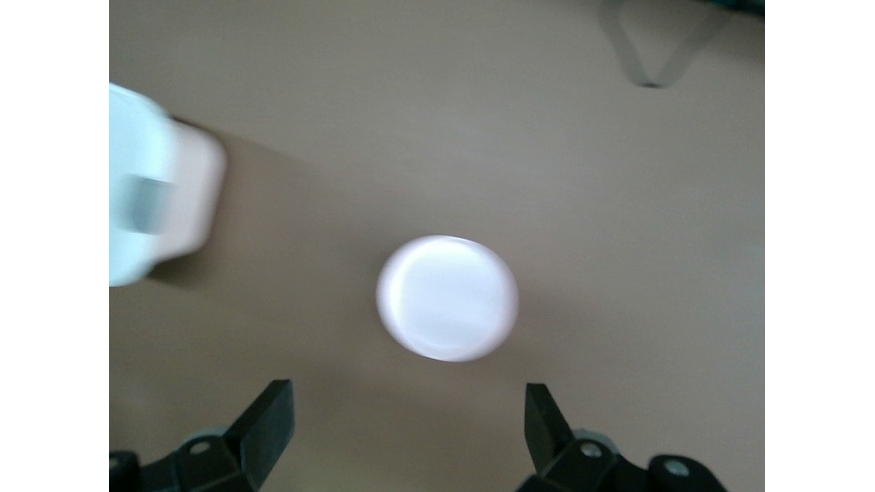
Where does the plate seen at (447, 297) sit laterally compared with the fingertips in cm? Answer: right 2.7
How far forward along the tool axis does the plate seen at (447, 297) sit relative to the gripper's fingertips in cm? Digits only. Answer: 42.6
